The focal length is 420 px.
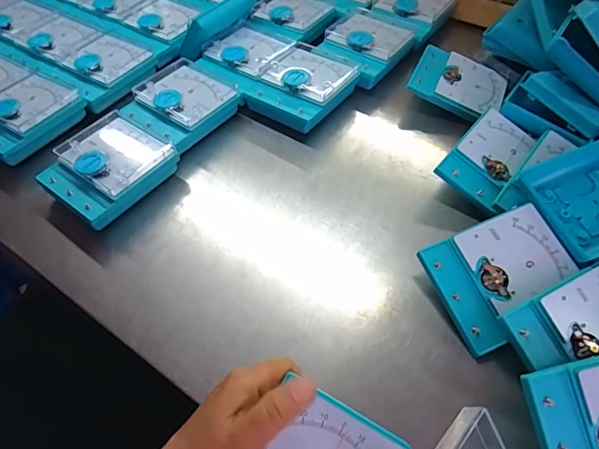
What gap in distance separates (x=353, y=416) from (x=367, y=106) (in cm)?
40.4

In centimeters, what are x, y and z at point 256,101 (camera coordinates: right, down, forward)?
(-5.1, -14.7, 50.9)

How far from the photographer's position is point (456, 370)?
338 millimetres

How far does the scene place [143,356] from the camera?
35.6 centimetres

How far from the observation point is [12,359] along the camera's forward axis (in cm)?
138.0

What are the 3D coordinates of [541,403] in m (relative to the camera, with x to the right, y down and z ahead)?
(0.161, 0.120, 0.283)

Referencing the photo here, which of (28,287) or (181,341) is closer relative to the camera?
(181,341)

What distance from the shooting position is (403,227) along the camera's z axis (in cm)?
43.0

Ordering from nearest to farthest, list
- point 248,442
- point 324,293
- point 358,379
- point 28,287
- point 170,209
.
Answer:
point 248,442
point 358,379
point 324,293
point 170,209
point 28,287

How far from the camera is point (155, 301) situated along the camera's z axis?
0.381 m

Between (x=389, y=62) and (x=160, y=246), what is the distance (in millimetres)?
363

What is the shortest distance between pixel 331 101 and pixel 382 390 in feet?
1.063

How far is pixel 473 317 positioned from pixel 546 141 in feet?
0.689

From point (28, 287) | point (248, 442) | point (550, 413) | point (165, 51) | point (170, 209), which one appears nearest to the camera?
point (248, 442)

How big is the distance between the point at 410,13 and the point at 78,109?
46.4 cm

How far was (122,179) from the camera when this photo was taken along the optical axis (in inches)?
16.59

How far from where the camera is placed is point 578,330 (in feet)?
1.056

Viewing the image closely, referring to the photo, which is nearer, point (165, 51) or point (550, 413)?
point (550, 413)

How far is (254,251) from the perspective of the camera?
16.25 inches

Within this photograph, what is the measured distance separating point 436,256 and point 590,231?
13.5cm

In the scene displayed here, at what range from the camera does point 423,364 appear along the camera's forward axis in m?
0.343

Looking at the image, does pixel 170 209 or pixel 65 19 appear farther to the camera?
pixel 65 19

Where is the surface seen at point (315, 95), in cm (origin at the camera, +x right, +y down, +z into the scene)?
(1.9, -14.9, 49.0)
